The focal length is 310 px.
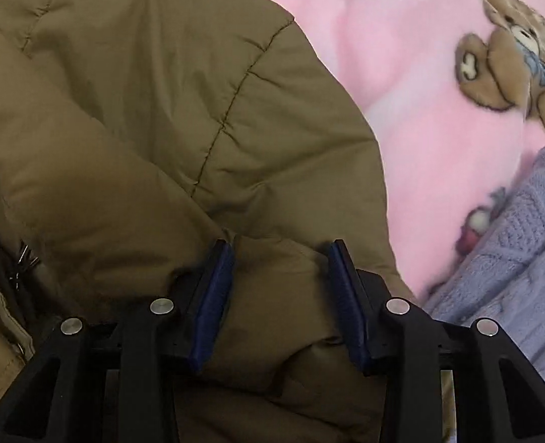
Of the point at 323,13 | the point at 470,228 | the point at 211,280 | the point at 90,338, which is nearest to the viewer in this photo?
the point at 90,338

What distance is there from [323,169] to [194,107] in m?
0.07

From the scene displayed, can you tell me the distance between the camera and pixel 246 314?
106mm

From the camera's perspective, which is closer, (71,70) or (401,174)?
(71,70)

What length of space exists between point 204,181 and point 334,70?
0.394 feet

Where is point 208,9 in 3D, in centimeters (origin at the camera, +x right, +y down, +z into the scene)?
(-3.3, -10.6, 12.8)

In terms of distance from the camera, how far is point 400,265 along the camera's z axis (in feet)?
0.53

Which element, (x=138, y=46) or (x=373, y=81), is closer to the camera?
(x=138, y=46)

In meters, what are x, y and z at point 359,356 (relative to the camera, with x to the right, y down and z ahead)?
(0.021, 0.035, 0.071)

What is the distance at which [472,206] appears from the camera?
16.6cm

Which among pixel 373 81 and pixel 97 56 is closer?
pixel 97 56

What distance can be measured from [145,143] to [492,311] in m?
0.18

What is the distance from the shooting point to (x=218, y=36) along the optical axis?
0.422 feet

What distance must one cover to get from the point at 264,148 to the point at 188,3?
0.09 m

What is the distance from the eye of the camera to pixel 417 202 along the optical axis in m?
0.17

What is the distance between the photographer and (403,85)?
0.18m

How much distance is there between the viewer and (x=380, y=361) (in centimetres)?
6.8

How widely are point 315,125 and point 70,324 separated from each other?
12.5 centimetres

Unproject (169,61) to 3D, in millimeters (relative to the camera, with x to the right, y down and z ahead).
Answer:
(-50, -75, 128)

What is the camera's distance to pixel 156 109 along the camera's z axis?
12.9 cm

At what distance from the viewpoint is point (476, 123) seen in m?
0.18

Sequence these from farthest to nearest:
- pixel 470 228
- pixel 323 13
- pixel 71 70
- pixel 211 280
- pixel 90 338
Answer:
pixel 323 13 → pixel 470 228 → pixel 71 70 → pixel 211 280 → pixel 90 338

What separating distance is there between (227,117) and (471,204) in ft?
0.51
